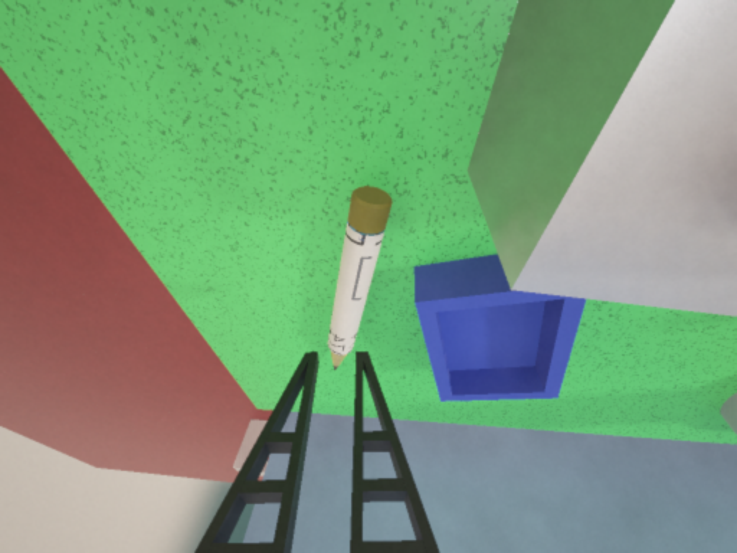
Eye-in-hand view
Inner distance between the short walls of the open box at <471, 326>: 7.2 centimetres
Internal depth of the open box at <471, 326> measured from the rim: 1.5 centimetres
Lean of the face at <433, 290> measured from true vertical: 0 degrees
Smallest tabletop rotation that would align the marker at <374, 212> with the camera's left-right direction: 79 degrees
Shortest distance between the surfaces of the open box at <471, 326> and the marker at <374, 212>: 1.8 centimetres
